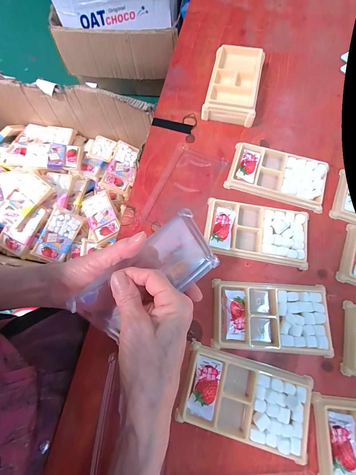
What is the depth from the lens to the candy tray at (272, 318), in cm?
25.1
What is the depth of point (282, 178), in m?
0.299
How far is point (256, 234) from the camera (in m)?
0.274
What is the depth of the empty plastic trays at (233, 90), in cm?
34.4
